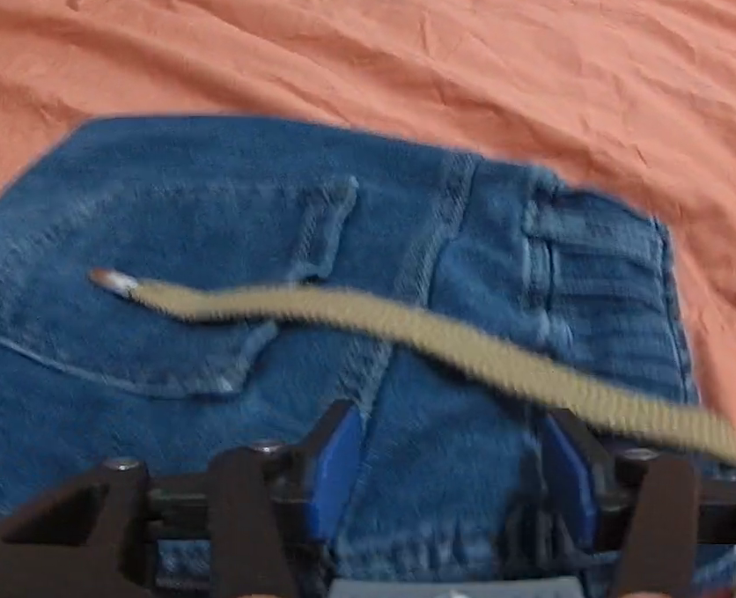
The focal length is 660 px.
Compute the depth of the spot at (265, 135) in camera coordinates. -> Close to 303 mm.
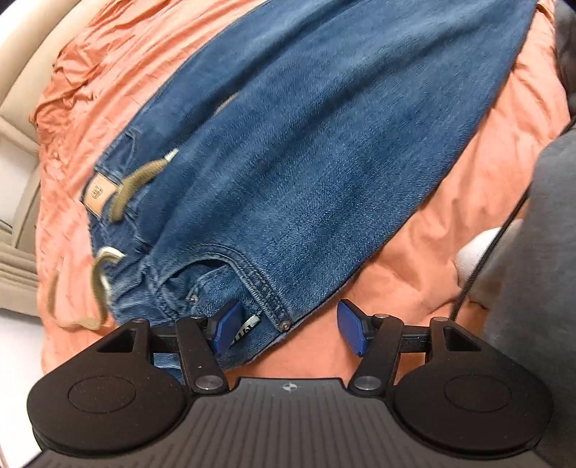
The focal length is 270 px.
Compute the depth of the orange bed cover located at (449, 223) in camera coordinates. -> Close to 138 mm.
